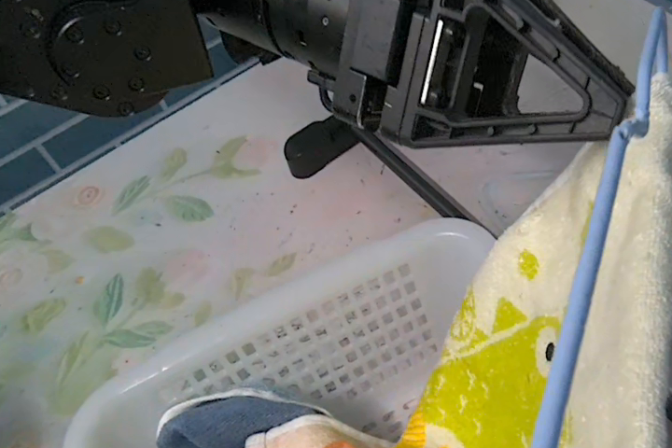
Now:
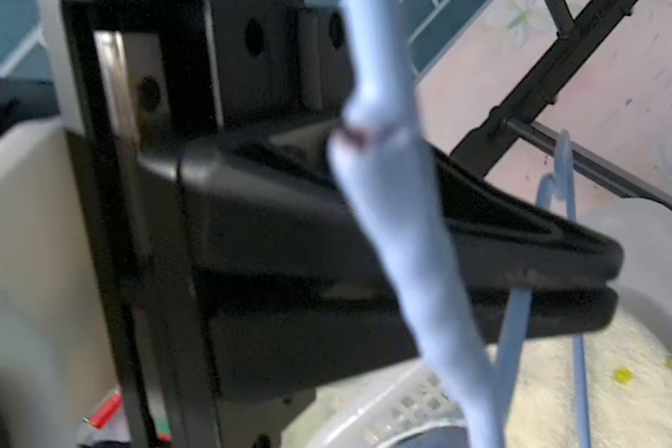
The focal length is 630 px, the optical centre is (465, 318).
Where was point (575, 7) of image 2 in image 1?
hidden
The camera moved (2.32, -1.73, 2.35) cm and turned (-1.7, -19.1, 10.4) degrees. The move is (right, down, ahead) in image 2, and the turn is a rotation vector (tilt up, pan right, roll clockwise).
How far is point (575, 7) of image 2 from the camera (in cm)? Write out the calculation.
In image 1: hidden, so can't triangulate
Depth ≈ 61.7 cm
